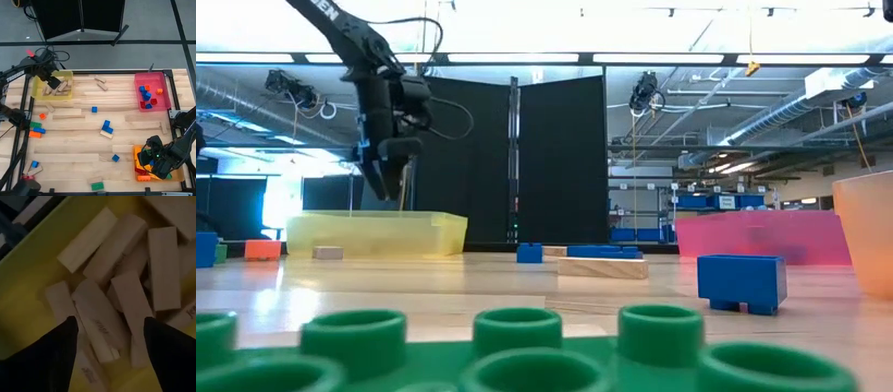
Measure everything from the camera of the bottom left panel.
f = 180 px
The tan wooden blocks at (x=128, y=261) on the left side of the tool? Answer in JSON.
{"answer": false}

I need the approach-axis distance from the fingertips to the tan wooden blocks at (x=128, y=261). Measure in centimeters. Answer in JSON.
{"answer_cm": 7.7}

